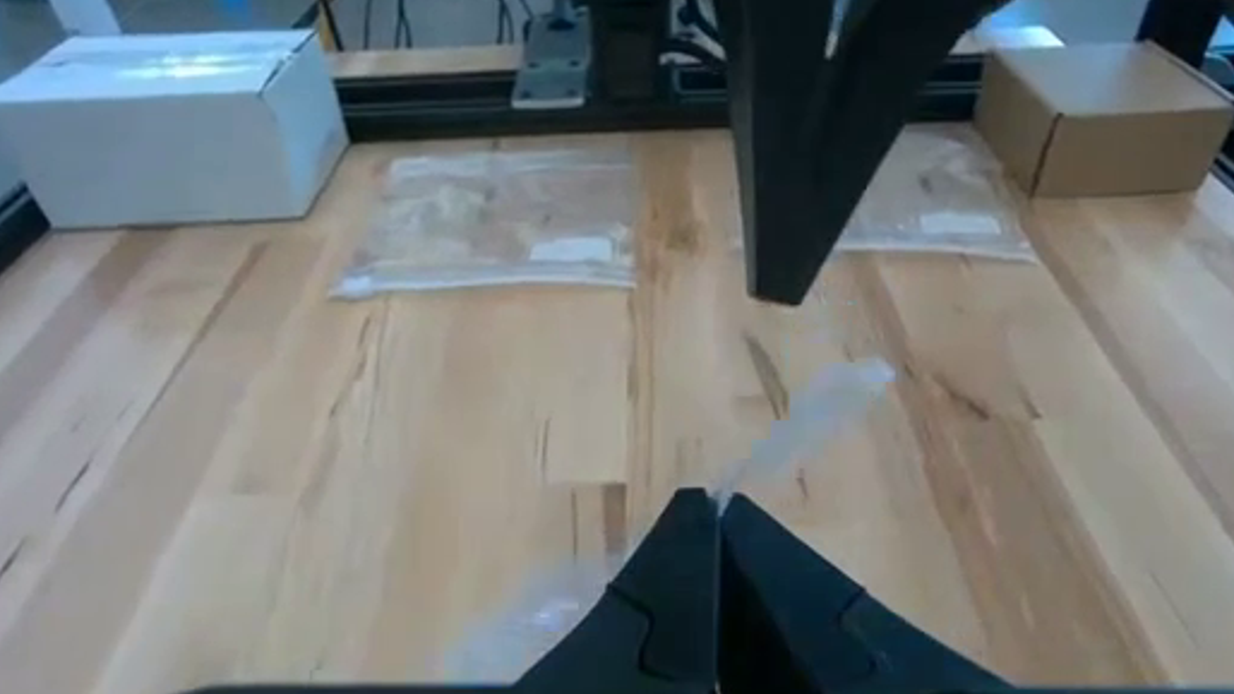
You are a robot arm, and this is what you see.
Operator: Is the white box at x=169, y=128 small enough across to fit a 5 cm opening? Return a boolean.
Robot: false
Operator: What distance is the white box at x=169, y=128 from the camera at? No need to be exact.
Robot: The white box at x=169, y=128 sits about 43 cm away.
